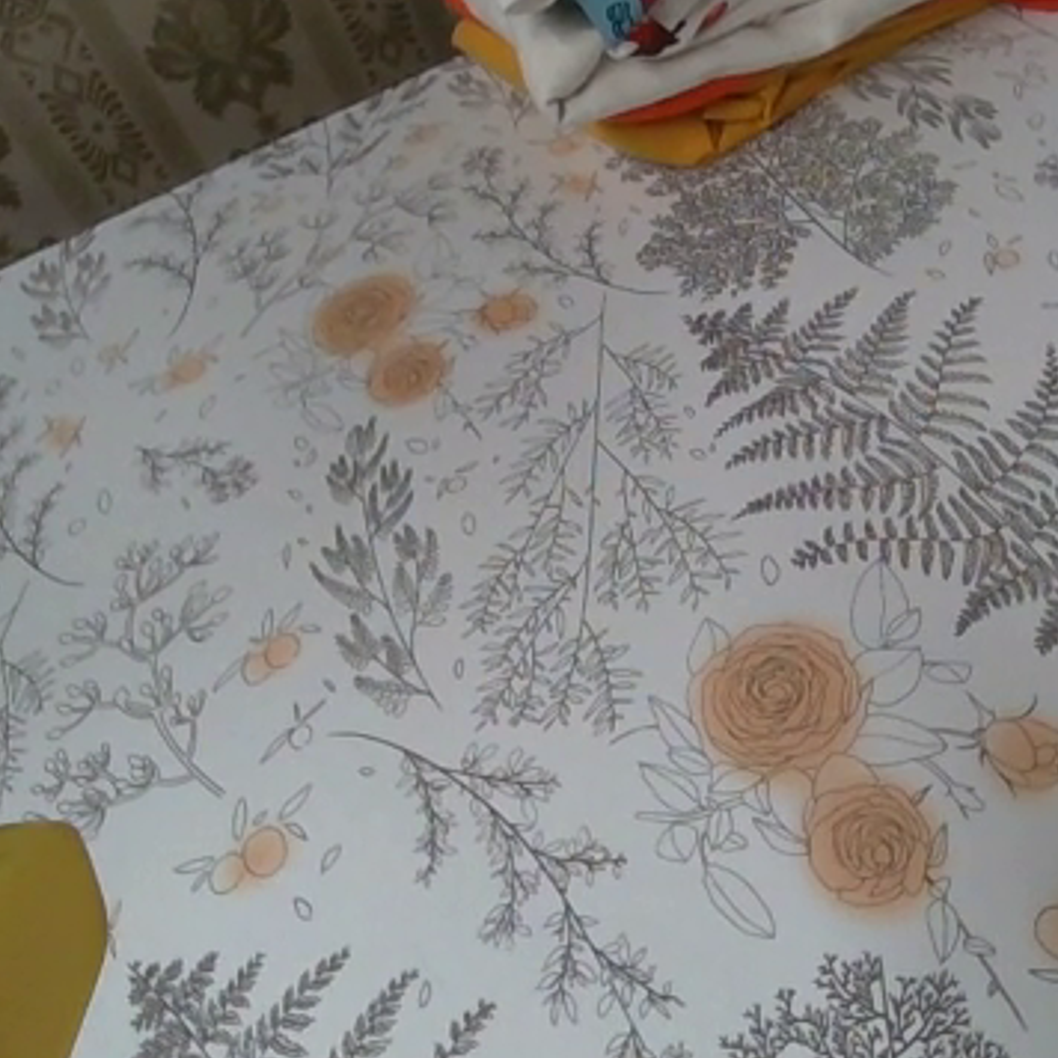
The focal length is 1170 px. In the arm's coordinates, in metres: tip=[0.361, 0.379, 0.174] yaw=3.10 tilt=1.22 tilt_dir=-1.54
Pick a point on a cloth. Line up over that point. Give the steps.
Cloth: pixel (696, 126)
Going straight down, the gripper lands: below the image
Gap right in the image ≈ -0.012 m
Gap up in the image ≈ 0.328 m
Image right, in the arm's axes = (cos(yaw), sin(yaw)) = (cos(3.10), sin(3.10)) = (-0.999, 0.042)
Image up, in the arm's axes = (-sin(yaw), cos(yaw)) = (-0.042, -0.999)
Move = gap right × image right + gap up × image up = -0.012 × (-0.999, 0.042) + 0.328 × (-0.042, -0.999) = (-0.002, -0.328) m
New position = tip + move = (0.361, 0.379) + (-0.002, -0.328) = (0.359, 0.051) m
Distance to move = √((-0.002)² + (-0.328)²) = 0.328 m
Already lined up (within 0.02 m)? 0.328 ≥ 0.02, so no
